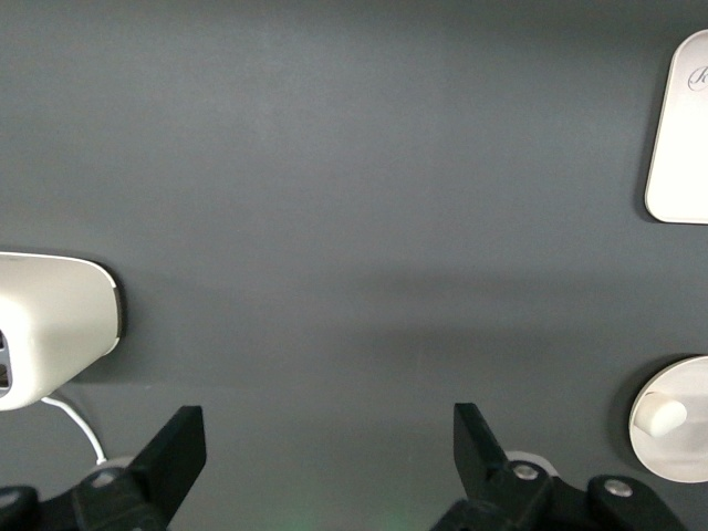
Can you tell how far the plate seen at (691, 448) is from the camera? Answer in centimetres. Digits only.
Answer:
62.2
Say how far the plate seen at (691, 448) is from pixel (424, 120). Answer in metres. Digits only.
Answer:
0.610
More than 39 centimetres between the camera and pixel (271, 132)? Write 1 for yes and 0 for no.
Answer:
1
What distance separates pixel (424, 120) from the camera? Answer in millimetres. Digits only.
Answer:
518
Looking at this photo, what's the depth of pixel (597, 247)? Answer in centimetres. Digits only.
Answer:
55.6
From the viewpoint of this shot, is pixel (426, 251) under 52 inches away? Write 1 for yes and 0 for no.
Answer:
1
